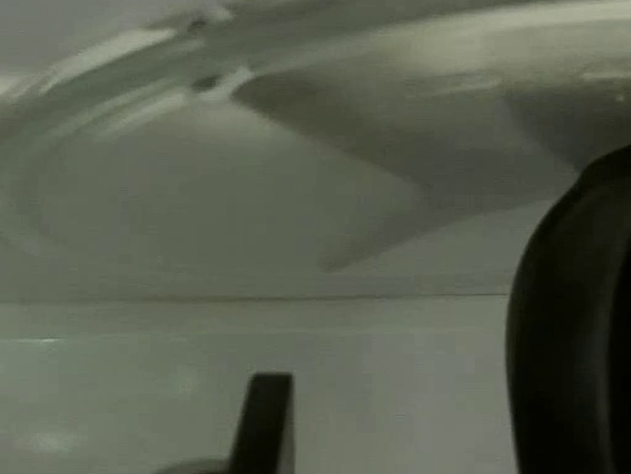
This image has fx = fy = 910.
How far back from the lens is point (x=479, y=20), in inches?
5.5 inches
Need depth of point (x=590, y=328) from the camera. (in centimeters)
15.1 centimeters
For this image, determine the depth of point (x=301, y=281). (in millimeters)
355 millimeters
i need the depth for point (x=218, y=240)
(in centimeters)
27.6 centimeters
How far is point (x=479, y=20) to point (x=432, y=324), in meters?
0.300 meters
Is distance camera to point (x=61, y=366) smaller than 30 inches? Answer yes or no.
yes
